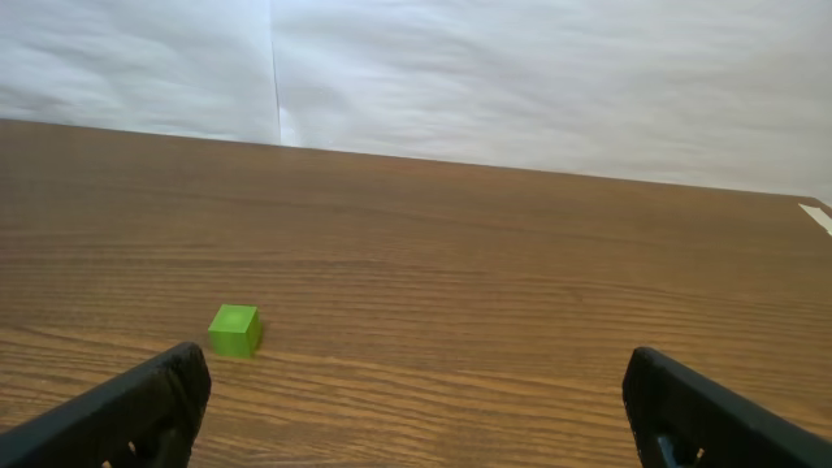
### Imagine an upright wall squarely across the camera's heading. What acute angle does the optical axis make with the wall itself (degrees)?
58°

